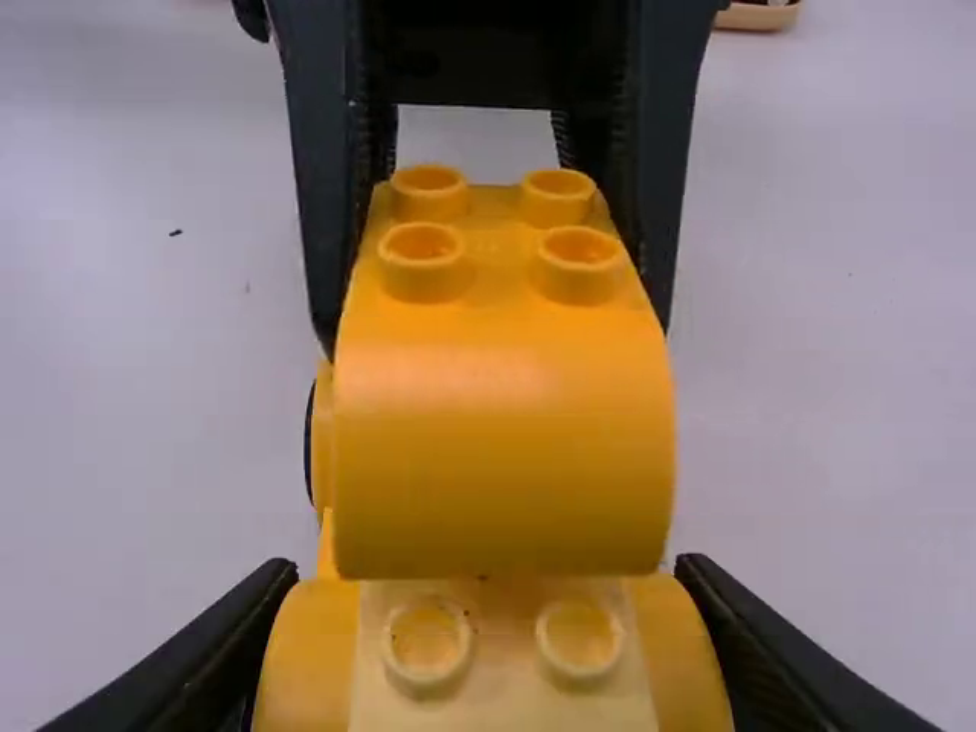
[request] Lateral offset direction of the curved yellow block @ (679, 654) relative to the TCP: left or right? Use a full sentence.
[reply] Horizontally, the curved yellow block @ (679, 654) is offset from the gripper to the right.
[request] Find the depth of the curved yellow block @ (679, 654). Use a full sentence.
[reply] From the lens, the curved yellow block @ (679, 654) is about 7.3 centimeters away.
